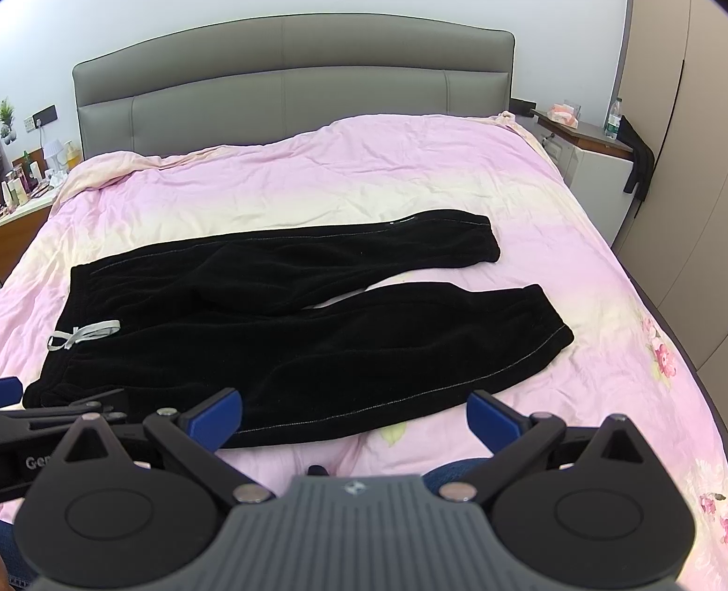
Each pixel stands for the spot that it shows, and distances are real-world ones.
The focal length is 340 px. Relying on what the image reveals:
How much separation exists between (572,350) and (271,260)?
1.858ft

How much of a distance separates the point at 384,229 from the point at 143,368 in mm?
531

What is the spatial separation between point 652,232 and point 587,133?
661 millimetres

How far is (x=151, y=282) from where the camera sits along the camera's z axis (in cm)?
56.9

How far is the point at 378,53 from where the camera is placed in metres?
1.137

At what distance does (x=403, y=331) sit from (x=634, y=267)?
5.828 ft

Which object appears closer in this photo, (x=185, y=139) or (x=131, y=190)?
(x=131, y=190)

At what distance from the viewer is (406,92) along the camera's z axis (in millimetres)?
1206

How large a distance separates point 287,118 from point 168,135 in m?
0.488

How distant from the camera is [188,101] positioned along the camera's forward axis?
1.098 metres

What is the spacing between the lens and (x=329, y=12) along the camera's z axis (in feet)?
3.435

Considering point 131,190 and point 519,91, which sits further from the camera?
point 519,91

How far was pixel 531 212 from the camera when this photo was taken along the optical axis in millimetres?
812

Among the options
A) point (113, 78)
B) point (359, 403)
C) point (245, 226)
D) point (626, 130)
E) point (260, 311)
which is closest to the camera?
point (359, 403)

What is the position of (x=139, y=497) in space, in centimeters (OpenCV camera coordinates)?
(-4.2, 3.7, 4.7)

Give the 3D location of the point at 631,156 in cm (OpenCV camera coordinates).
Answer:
(132.5, -70.4, 126.1)

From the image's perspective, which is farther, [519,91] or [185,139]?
[519,91]

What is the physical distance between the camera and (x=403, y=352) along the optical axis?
1.547 feet

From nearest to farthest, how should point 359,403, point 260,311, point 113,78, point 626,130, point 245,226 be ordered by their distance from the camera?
point 359,403
point 260,311
point 245,226
point 113,78
point 626,130

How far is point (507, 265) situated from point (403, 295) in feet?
0.880

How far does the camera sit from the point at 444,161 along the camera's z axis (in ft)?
3.092

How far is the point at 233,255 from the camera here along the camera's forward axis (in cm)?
64.3

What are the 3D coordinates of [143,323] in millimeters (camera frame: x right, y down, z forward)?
(-376, 44, 516)
